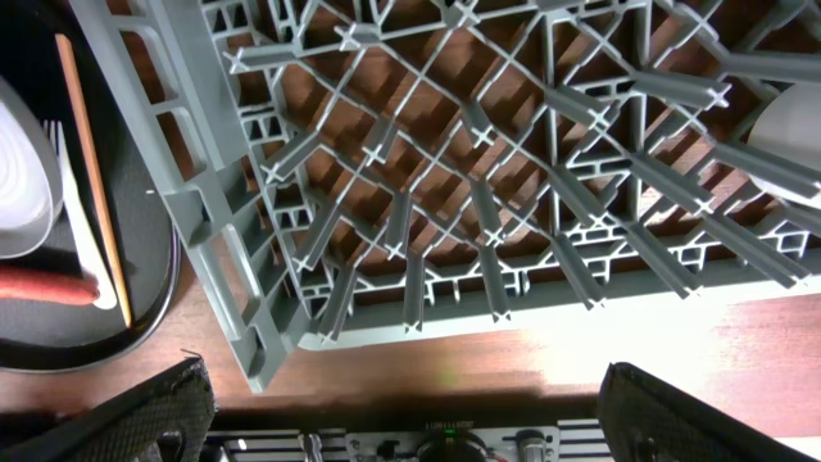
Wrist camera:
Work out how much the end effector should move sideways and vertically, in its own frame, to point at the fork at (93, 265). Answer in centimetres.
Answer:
Move the gripper 26.5 cm to the left and 9.9 cm down.
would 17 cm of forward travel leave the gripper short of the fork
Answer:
Yep.
